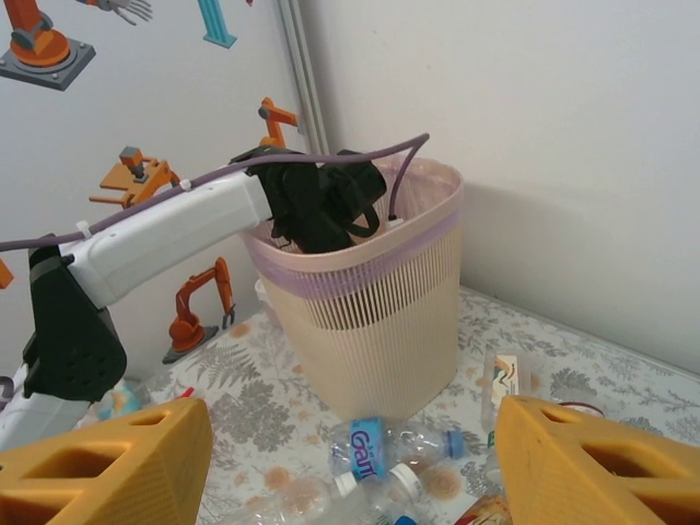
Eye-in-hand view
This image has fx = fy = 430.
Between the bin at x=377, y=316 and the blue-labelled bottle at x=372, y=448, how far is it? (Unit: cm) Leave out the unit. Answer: 16.8
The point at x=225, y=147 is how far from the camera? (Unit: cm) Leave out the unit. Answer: 80.1
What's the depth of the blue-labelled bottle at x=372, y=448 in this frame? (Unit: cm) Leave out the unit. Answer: 50.8
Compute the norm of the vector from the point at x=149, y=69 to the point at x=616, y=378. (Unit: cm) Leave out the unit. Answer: 83.1
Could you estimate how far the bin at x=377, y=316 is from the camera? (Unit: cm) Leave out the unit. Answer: 46.6
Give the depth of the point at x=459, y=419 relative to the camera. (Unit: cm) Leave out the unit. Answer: 57.4
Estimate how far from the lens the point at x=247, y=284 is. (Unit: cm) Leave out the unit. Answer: 92.4
